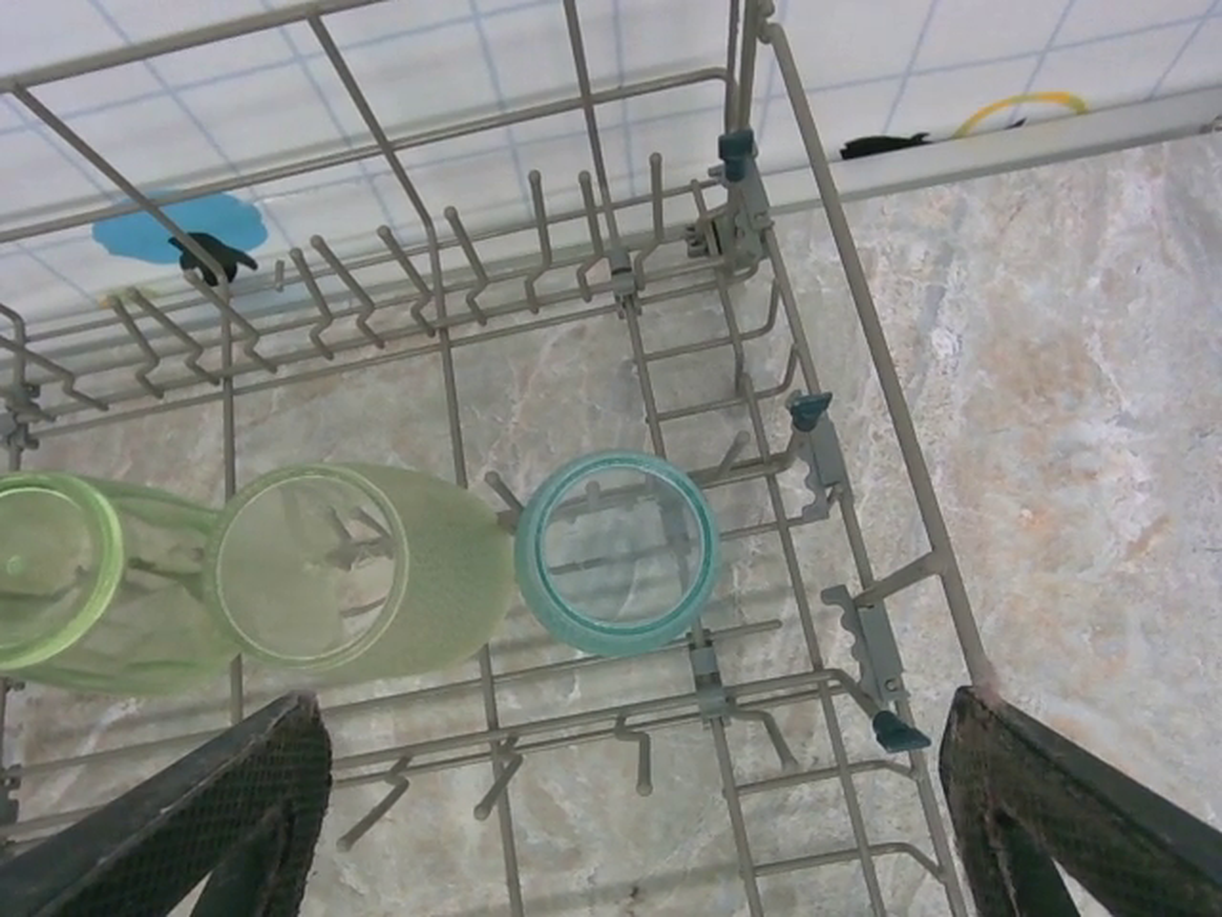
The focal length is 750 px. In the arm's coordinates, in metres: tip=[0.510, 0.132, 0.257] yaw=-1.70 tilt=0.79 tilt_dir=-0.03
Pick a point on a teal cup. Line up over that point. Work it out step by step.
Teal cup: at (617, 553)
Where the gripper would land: (688, 721)
Gap right in the picture ≈ -0.015 m
Gap up in the picture ≈ 0.045 m
Picture right, in the arm's axes = (cos(yaw), sin(yaw)) = (cos(-1.70), sin(-1.70)) = (-0.129, -0.992)
Picture up, in the arm's axes = (-sin(yaw), cos(yaw)) = (0.992, -0.129)
Move = gap right × picture right + gap up × picture up = -0.015 × (-0.129, -0.992) + 0.045 × (0.992, -0.129) = (0.047, 0.009) m
Goal = tip + move = (0.510, 0.132) + (0.047, 0.009) = (0.557, 0.141) m
Length of the move = √(0.047² + 0.009²) = 0.048 m
Lined up before the move (within 0.02 m)? 0.048 ≥ 0.02, so no
